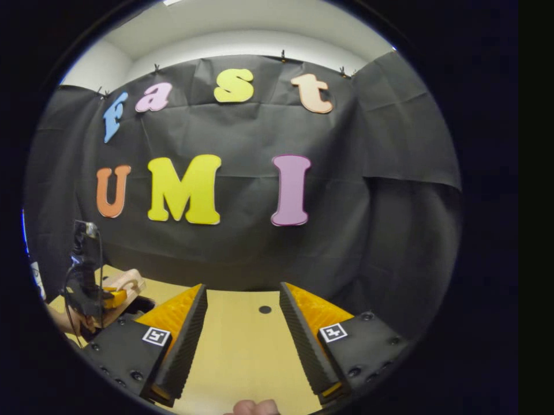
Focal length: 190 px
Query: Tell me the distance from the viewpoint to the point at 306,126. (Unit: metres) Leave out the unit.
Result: 0.794
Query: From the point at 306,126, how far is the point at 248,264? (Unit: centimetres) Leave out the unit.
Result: 76.0
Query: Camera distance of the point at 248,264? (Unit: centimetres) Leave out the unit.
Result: 80.8
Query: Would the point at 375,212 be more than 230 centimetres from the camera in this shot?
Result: no
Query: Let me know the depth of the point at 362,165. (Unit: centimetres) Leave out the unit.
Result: 93.9
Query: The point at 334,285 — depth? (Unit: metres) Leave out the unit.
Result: 0.939
